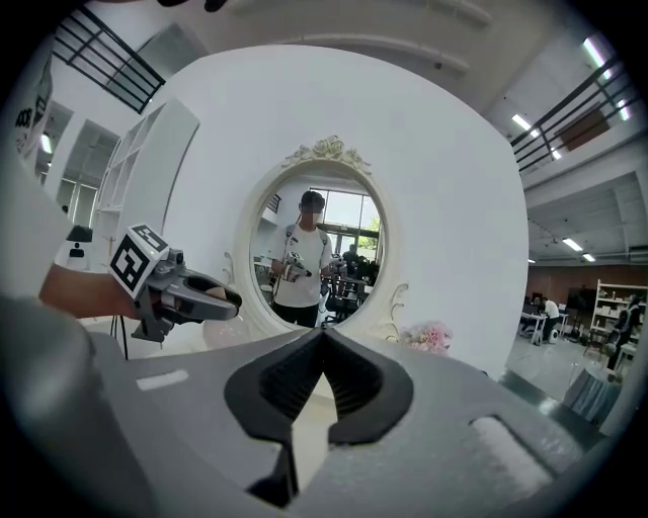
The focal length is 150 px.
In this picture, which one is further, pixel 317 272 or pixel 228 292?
pixel 317 272

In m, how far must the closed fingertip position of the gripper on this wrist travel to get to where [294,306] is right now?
0.425

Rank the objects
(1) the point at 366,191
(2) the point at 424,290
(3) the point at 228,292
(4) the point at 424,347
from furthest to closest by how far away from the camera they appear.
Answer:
(1) the point at 366,191 → (2) the point at 424,290 → (4) the point at 424,347 → (3) the point at 228,292

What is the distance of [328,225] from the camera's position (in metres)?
0.499

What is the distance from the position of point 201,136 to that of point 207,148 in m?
0.146

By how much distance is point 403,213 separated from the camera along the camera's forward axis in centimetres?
42.4

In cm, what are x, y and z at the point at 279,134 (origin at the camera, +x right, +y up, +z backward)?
(-16.6, 46.3, -47.6)

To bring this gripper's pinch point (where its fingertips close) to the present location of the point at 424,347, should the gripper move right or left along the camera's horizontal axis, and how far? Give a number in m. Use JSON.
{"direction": "right", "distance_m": 0.281}

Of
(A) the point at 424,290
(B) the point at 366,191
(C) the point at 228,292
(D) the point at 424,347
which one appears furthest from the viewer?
(B) the point at 366,191

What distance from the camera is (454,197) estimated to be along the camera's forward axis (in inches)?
16.40

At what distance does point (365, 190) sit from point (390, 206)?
106 mm

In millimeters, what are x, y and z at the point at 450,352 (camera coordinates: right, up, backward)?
(446, -341, -397)

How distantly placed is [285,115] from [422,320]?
0.903 meters

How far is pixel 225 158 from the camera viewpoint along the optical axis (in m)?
0.513

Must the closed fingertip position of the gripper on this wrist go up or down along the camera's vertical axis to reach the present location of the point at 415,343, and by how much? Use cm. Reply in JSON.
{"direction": "down", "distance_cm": 18.9}

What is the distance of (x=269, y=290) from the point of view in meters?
0.507

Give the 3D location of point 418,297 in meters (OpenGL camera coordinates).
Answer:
(0.288, -0.126, -0.415)

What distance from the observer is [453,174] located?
419 mm

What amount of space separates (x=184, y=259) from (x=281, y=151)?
60.1 cm

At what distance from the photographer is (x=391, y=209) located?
426 mm

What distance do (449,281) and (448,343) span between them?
19.1 centimetres

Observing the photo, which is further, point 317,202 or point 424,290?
point 317,202

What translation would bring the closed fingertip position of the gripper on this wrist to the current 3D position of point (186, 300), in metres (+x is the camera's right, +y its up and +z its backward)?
(-0.167, -0.003, -0.045)

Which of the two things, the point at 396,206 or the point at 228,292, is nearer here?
the point at 228,292

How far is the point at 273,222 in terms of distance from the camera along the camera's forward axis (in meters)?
0.511

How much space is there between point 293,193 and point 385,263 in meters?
0.382

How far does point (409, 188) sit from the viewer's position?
42.5 cm
